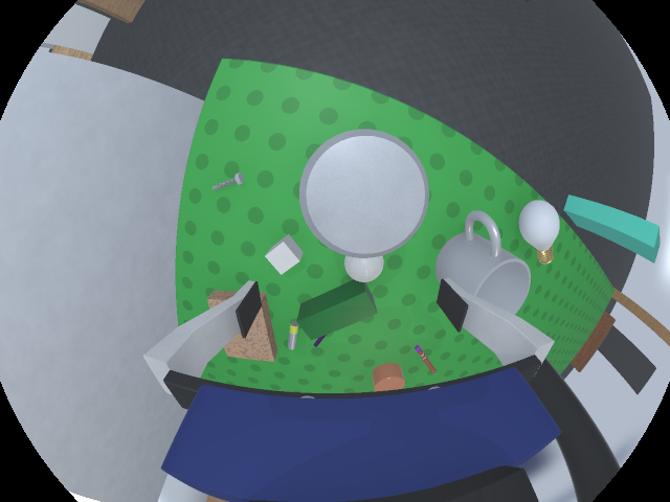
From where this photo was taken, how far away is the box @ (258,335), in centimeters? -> 25.7 centimeters
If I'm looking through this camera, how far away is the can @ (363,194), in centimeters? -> 10.2 centimeters
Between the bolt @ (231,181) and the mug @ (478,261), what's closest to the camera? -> The mug
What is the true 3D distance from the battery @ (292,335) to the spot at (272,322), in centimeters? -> 3.2 centimeters
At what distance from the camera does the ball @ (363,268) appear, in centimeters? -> 20.6 centimeters
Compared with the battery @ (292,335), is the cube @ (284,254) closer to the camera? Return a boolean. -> True
